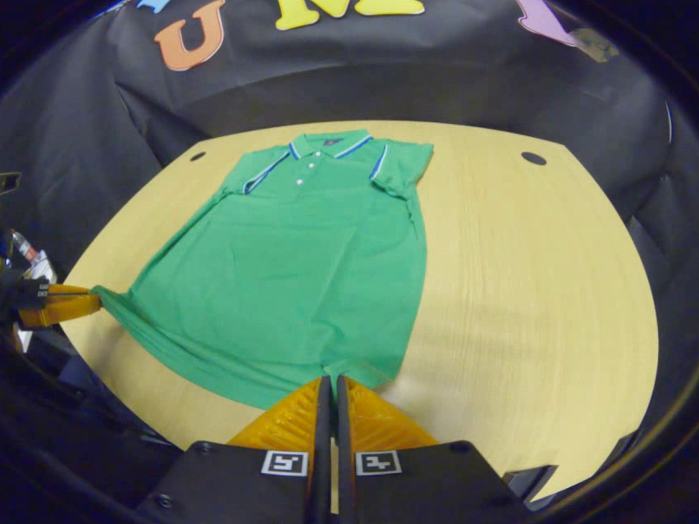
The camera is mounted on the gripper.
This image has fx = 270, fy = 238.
[request] Tell me the distance from the viewpoint to the round-edged table seen at (x=545, y=293). Answer in millimeters. Format: JSON
[reply] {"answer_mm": 229}
[request] For this image, determine the depth of pixel (x=394, y=93). Answer in millimeters. Format: JSON
[reply] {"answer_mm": 479}
[request] Say the depth of the green polo shirt seen at (x=298, y=269). Answer in millimeters. Format: JSON
[reply] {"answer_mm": 290}
